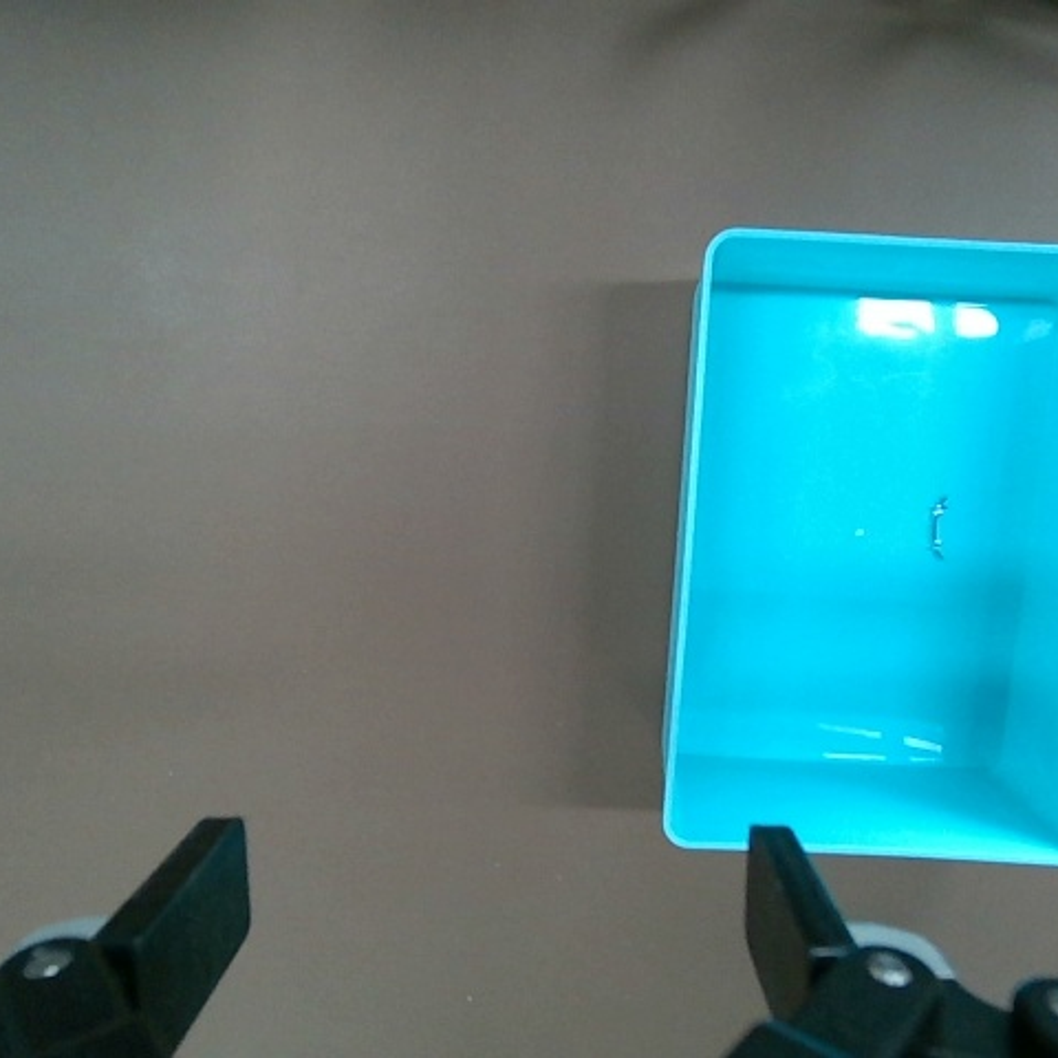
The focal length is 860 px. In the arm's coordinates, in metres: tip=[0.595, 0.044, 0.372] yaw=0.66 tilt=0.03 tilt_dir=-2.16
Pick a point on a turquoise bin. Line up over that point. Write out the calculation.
Turquoise bin: at (935, 419)
Where the gripper would land: (553, 553)
Gap right in the image: about 0.234 m
Gap up in the image: about 0.081 m
Image right, in the arm's axes = (cos(yaw), sin(yaw)) = (cos(0.66), sin(0.66)) = (0.790, 0.613)
Image up, in the arm's axes = (-sin(yaw), cos(yaw)) = (-0.613, 0.790)
Move = gap right * image right + gap up * image up = 0.234 * (0.790, 0.613) + 0.081 * (-0.613, 0.790) = (0.135, 0.207) m
New position = tip + move = (0.595, 0.044) + (0.135, 0.207) = (0.730, 0.251) m
Length of the move = sqrt(0.135^2 + 0.207^2) = 0.247 m
Lined up before moving (within 0.02 m)? 0.247 >= 0.02, so no
